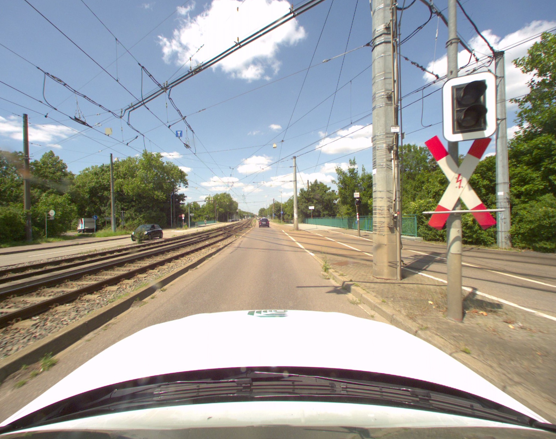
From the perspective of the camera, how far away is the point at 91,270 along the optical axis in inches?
283

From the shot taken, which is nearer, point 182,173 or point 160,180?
point 160,180

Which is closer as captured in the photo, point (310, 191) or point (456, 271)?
point (456, 271)

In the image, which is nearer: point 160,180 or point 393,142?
point 393,142

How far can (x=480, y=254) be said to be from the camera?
32.1 feet

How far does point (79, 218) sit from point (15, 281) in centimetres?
6806

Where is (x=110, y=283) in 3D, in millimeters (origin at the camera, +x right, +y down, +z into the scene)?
(-4166, 1565, 5879)

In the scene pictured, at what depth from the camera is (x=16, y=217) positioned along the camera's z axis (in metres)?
19.4

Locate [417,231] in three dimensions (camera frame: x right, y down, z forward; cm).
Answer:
(798, 70, 1469)

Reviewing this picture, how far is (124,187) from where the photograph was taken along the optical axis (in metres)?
51.5

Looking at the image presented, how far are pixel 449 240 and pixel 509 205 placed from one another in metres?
2.93

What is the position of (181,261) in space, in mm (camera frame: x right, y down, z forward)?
(-3532, 1517, 8722)

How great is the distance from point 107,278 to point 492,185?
1695cm

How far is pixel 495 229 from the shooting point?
11630 mm

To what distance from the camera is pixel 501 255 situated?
9534 millimetres

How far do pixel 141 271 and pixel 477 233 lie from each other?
566 inches

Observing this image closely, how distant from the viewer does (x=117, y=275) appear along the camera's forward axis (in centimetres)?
690

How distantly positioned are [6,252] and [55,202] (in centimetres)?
1431

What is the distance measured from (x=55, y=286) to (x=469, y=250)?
559 inches

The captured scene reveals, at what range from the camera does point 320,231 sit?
26.0 metres

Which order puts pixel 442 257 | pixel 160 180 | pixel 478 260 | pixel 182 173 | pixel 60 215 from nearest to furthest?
pixel 478 260 < pixel 442 257 < pixel 60 215 < pixel 160 180 < pixel 182 173

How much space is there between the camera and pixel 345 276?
5952mm

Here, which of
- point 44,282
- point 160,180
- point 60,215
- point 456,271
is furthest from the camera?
point 160,180
